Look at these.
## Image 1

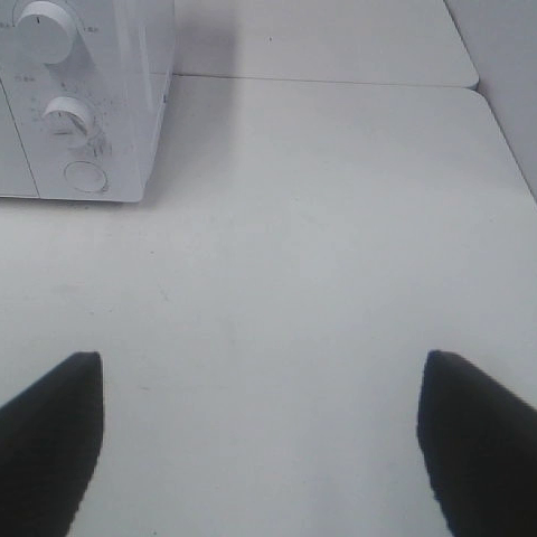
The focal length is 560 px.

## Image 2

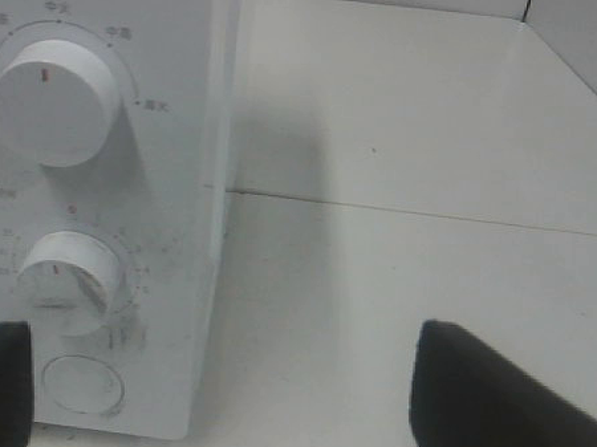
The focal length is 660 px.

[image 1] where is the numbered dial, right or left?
left
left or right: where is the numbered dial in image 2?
left
